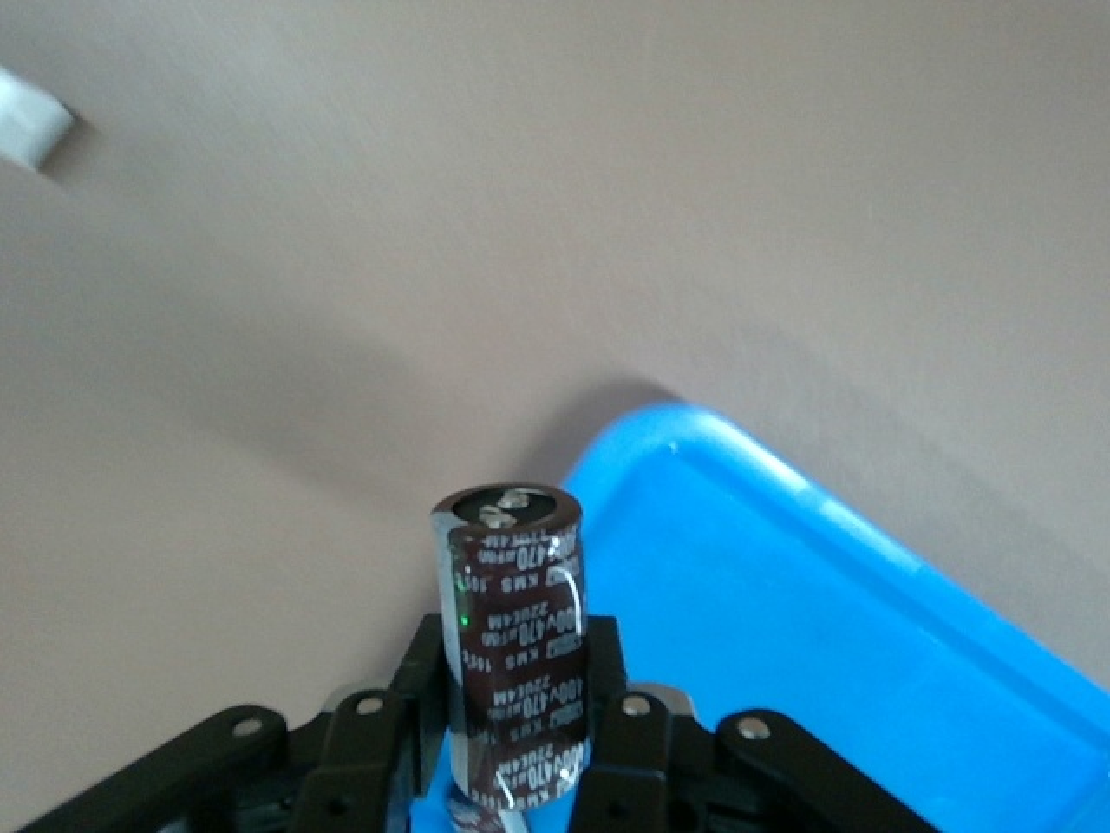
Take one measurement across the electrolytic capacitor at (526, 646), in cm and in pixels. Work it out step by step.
True size ≈ 2.7 cm
Opposite edges: (446, 653), (584, 642)
Apparent size = √((584 − 446)² + (653 − 642)²) = 138 px
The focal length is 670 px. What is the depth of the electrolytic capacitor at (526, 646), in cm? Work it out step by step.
Depth = focal length × true size / apparent size = 670 × 2.7 / 138 = 13.1 cm
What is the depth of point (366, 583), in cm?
27.6
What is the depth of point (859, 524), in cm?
24.9
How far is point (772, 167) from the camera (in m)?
0.25
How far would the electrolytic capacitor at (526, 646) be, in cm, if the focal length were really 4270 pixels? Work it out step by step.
Depth = focal length × true size / apparent size = 4270 × 2.7 / 138 = 83.5 cm
